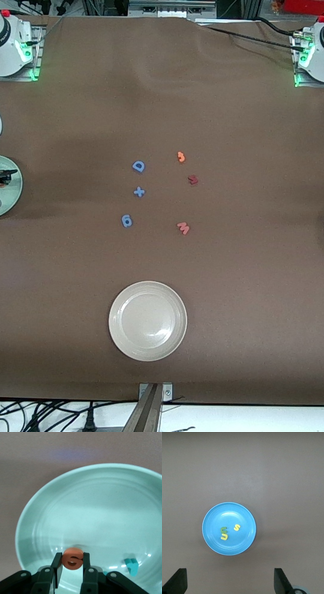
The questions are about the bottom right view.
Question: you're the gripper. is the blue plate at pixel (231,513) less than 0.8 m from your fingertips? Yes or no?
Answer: yes

